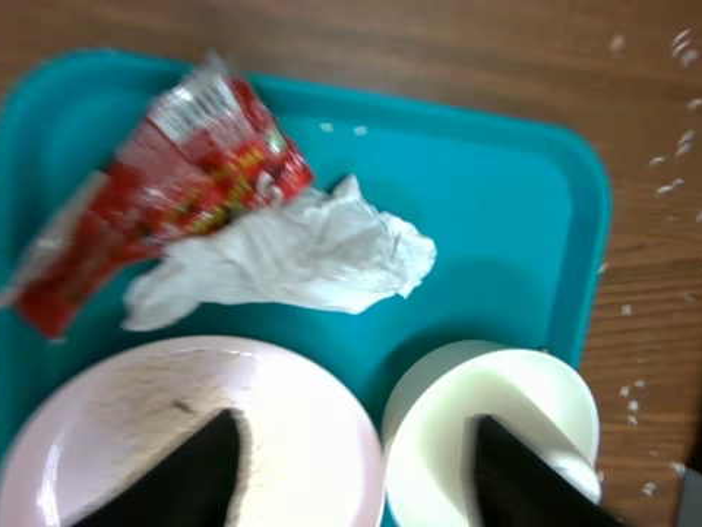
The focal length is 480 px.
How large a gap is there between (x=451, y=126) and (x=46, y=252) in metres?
0.191

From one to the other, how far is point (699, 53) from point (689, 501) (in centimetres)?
31.1

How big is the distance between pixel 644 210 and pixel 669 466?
0.194m

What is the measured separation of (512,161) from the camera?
261mm

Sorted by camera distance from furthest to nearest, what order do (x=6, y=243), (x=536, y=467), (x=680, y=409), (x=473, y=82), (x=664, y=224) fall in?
(x=680, y=409) > (x=664, y=224) > (x=473, y=82) > (x=6, y=243) > (x=536, y=467)

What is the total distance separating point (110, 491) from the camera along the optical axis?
0.795 feet

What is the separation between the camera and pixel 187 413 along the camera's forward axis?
24.2 centimetres

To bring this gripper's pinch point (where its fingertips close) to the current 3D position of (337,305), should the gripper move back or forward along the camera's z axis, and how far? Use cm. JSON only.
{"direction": "forward", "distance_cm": 12.2}

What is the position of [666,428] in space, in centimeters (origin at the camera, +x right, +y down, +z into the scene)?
(22.5, 11.7, 33.1)

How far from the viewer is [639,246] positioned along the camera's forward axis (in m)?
0.295

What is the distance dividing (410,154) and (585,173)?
10.0cm

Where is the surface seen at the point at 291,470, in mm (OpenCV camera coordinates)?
(-33, 114, 260)

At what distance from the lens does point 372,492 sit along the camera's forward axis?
267 millimetres

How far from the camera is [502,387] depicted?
0.784ft

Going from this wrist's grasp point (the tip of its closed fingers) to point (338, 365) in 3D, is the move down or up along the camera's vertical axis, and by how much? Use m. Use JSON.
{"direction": "down", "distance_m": 0.022}

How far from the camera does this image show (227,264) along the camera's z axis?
0.683 ft

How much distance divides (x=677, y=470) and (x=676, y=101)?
261 millimetres

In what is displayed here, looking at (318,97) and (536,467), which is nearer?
(536,467)

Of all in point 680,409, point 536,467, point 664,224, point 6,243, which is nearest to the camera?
point 536,467

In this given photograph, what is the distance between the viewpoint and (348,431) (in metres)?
0.259

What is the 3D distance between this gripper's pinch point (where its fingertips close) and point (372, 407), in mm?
184

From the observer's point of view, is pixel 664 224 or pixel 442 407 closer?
pixel 442 407

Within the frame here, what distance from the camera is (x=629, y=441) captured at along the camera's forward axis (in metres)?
0.326

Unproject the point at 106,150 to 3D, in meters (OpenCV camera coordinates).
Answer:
(-0.111, -0.052, 0.217)

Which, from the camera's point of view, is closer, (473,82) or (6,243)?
(6,243)

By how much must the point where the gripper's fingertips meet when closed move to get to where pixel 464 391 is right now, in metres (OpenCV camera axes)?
(0.055, 0.029, 0.136)

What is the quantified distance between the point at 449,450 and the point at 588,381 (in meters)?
0.135
